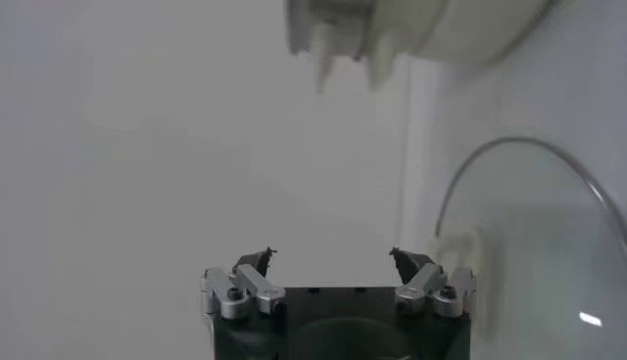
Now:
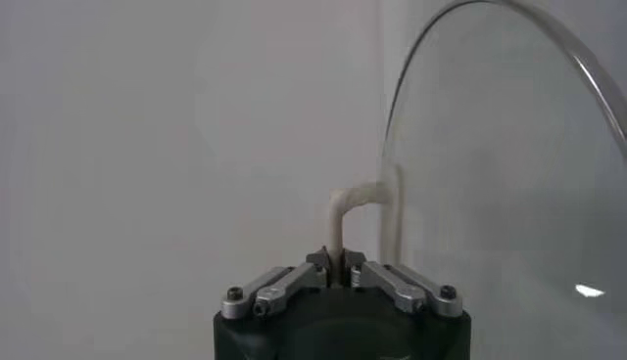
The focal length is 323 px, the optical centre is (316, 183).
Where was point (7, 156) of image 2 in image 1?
[51, 195]
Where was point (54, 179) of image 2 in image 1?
[87, 217]
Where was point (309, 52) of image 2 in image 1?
[311, 133]
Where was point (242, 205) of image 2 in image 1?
[244, 252]
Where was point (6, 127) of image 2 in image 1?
[55, 171]
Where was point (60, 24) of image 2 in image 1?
[114, 95]
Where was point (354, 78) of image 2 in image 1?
[345, 156]
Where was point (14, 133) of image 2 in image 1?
[61, 177]
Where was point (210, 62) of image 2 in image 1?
[231, 134]
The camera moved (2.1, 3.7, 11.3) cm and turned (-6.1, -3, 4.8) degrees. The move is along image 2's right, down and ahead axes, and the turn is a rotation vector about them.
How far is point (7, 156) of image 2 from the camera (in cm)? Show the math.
In image 1: (51, 195)
Lens distortion: small
With the camera's turn undone = (51, 195) rotated by (6.1, 3, -4.8) degrees = (79, 181)
Parallax in x = 79 - 7 = 72 px
Pixels from centre = 79 - 316 = -237 px
Depth = (focal length * move right - pixels from centre * move ahead) / parallax = (323 * 2.1 - (-237) * 11.3) / 72 = (678.3 - (-2678.1)) / 72 = 3356.4 / 72 = 46.6 cm
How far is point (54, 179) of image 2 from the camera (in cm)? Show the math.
In image 1: (87, 217)
Lens distortion: small
With the camera's turn undone = (87, 217) rotated by (6.1, 3, -4.8) degrees = (115, 199)
Parallax in x = 115 - 54 = 61 px
Pixels from centre = 115 - 316 = -201 px
Depth = (focal length * move right - pixels from centre * move ahead) / parallax = (323 * 2.1 - (-201) * 11.3) / 61 = (678.3 - (-2271.3)) / 61 = 2949.6 / 61 = 48.4 cm
